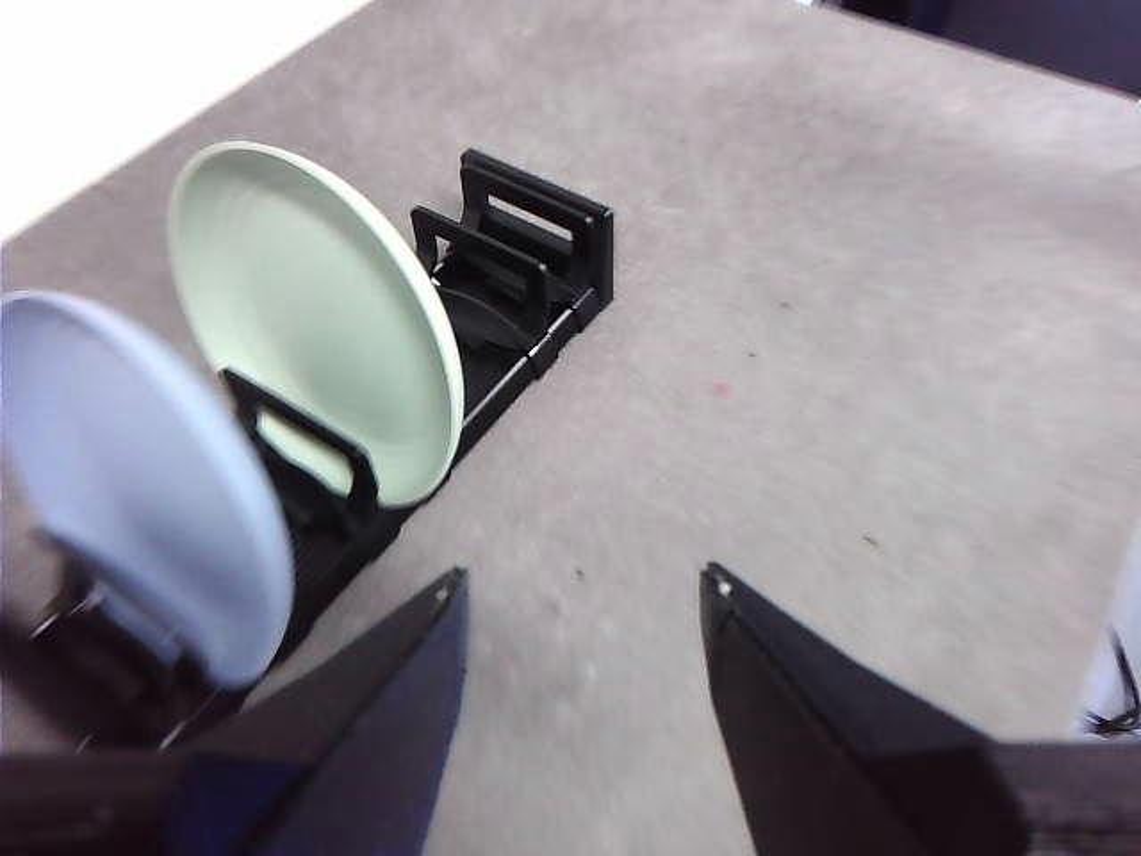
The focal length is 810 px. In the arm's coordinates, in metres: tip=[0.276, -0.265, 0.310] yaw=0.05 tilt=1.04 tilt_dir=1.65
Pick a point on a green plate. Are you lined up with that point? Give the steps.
Green plate: pixel (312, 312)
Where the gripper would land if lowered vertically: below the picture
Gap right in the picture ≈ -0.159 m
Gap up in the picture ≈ 0.266 m
Picture right, in the arm's axes = (cos(yaw), sin(yaw)) = (cos(0.05), sin(0.05)) = (0.999, 0.050)
Picture up, in the arm's axes = (-sin(yaw), cos(yaw)) = (-0.050, 0.999)
Move = gap right * picture right + gap up * picture up = -0.159 * (0.999, 0.050) + 0.266 * (-0.050, 0.999) = (-0.172, 0.258) m
New position = tip + move = (0.276, -0.265) + (-0.172, 0.258) = (0.104, -0.007) m
Distance to move = sqrt((-0.172)^2 + 0.258^2) = 0.310 m
Lined up (within 0.02 m)? 0.310 >= 0.02, so no
